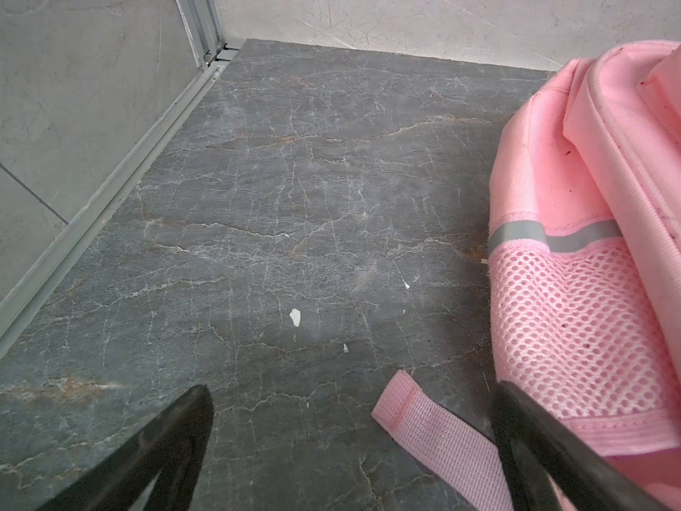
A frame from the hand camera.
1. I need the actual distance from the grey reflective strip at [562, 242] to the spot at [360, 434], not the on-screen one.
Roughly 0.128 metres
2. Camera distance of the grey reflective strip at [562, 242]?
Roughly 0.130 metres
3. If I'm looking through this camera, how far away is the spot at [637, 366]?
Roughly 0.096 metres
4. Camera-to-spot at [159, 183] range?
Roughly 0.227 metres
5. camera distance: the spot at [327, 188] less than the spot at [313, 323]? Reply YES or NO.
NO
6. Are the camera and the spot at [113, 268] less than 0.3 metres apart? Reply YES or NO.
YES
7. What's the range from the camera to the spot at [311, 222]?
Roughly 0.206 metres
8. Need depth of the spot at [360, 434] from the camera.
Roughly 0.141 metres
